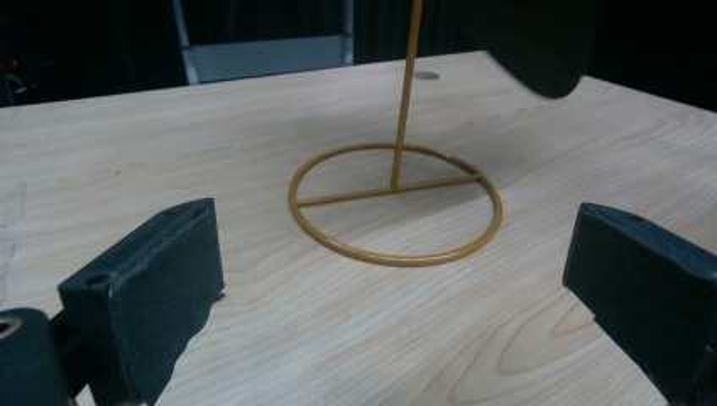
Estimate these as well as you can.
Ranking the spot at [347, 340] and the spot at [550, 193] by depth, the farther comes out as the spot at [550, 193].
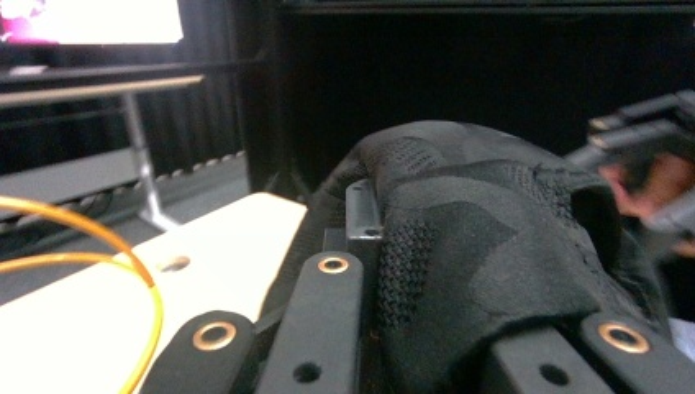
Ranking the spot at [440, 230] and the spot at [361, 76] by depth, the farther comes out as the spot at [361, 76].
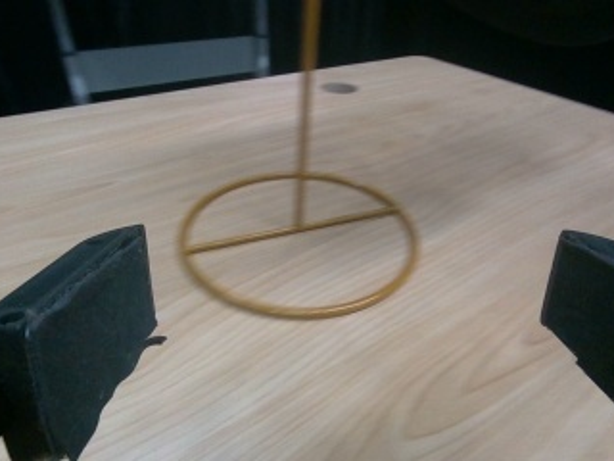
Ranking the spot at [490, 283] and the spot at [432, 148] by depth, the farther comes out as the spot at [432, 148].
